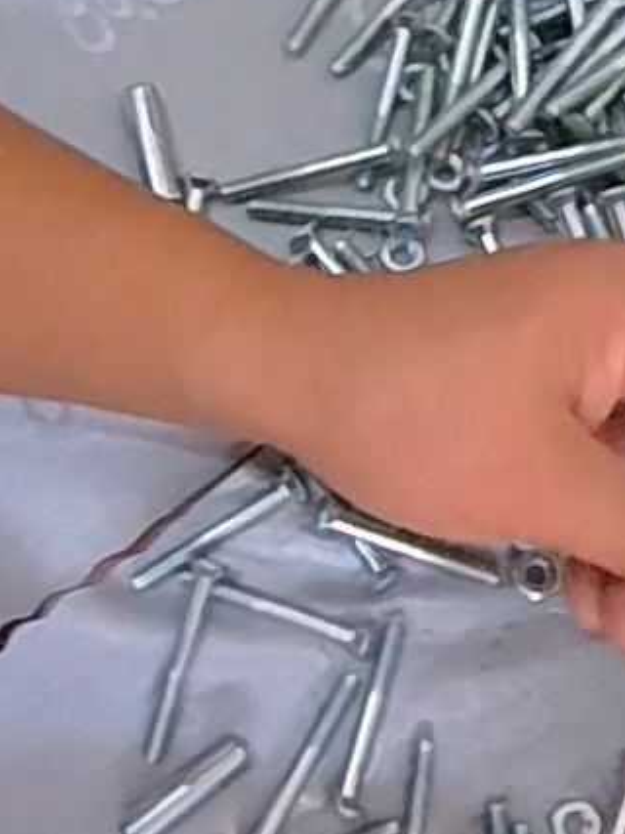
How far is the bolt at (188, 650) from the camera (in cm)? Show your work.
Endpoints: (209, 562), (146, 762)
Actual size ≈ 5.8 cm
Size in pixels = √((209 - 146)² + (762 - 562)²) = 210 px
Focal length ≈ 1290 px
Depth = focal length · actual size / size in pixels = 1290 · 5.8 / 210 = 35.6 cm
